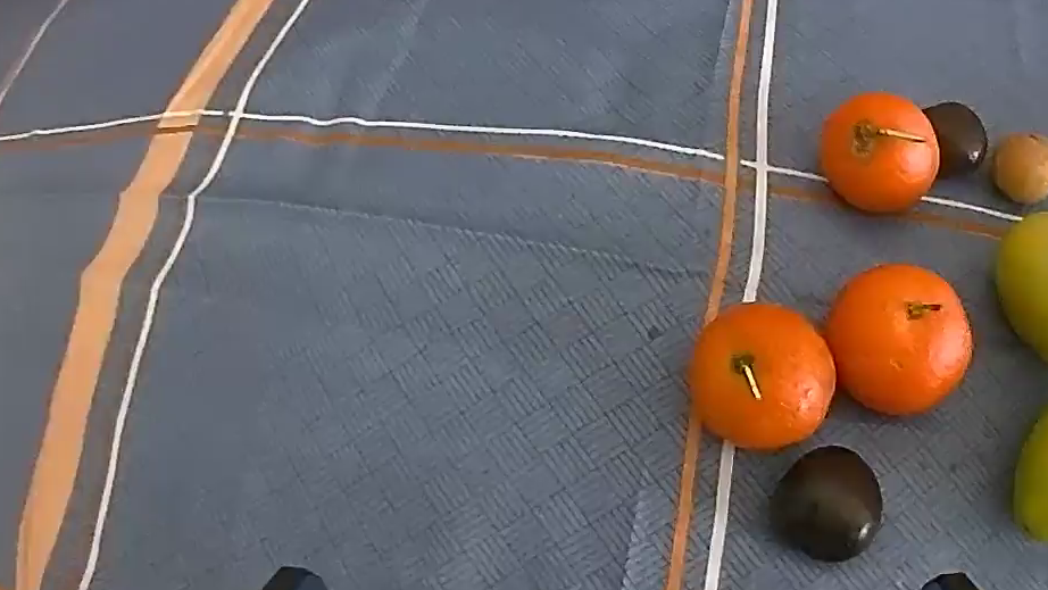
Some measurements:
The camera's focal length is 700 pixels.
Input: If you kept only the pixel columns with index above width / 2, would the dark round fruit @ <828, 499> still be visible?
Output: Yes.
Input: Hooking the dark round fruit @ <828, 499> and towing it rightward across the picture would take it which way, toward the centre or away from the centre?
Output: Away from the centre.
